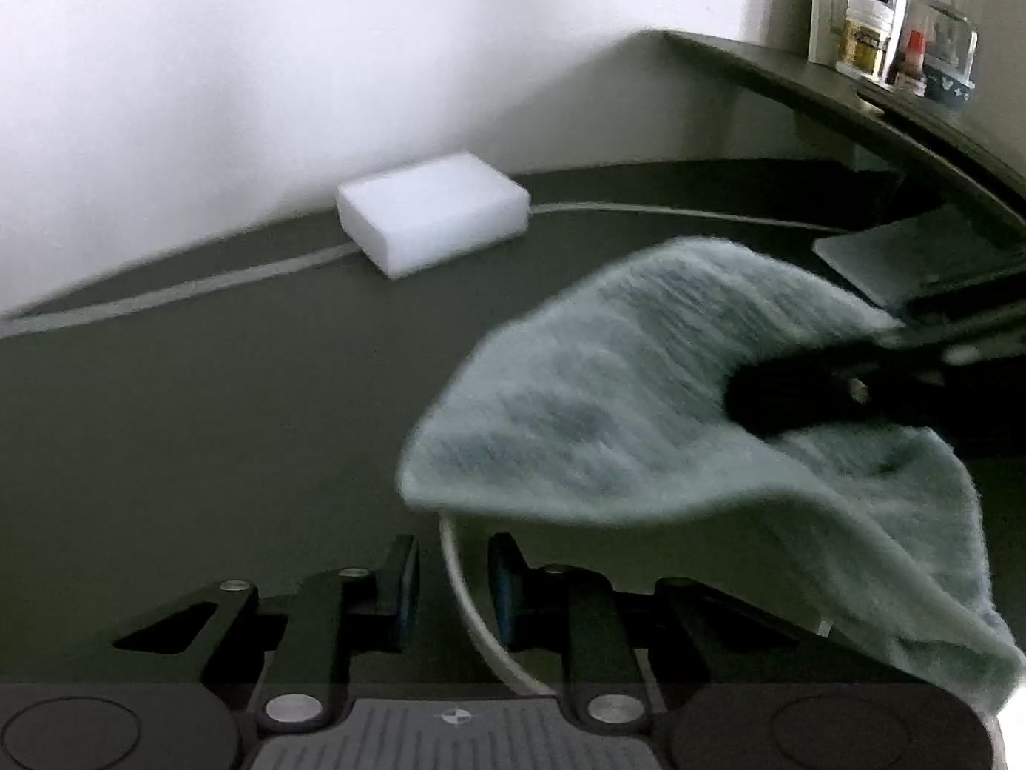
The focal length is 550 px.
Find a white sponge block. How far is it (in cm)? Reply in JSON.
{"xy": [432, 213], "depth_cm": 31.0}
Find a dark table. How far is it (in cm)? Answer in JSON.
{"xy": [117, 429], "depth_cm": 23.5}
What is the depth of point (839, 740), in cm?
3.9
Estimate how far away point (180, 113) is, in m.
0.285
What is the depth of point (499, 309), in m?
0.291
